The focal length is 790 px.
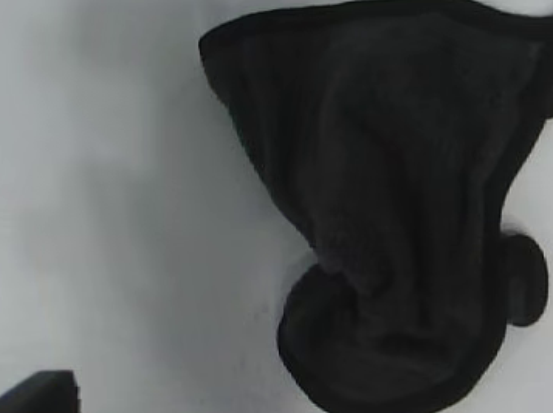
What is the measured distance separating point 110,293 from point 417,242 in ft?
0.404

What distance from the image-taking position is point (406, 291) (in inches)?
9.70

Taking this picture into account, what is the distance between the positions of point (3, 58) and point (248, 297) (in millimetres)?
140

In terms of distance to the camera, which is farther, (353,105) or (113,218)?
(113,218)

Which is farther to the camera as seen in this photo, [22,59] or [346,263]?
[22,59]

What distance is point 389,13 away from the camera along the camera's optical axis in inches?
10.29

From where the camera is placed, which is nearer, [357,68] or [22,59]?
[357,68]

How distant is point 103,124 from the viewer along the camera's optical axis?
308mm

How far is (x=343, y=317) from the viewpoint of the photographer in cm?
25.5

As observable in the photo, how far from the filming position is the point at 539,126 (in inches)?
9.52

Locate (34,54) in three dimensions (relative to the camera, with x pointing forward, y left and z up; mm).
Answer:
(321, 94, 59)

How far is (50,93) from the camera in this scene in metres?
0.318

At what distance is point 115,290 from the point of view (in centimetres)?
30.4

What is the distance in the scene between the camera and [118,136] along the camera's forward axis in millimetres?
305

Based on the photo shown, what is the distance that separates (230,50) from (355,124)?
2.13 inches

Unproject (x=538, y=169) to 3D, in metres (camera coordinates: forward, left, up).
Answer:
(0.245, -0.082, 0.012)

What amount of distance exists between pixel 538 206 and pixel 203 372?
5.18 inches

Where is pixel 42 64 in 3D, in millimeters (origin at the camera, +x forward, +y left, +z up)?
(319, 90, 55)

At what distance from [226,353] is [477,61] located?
13.3 cm

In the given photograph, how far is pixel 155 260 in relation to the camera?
11.73 inches

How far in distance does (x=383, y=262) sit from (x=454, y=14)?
83mm
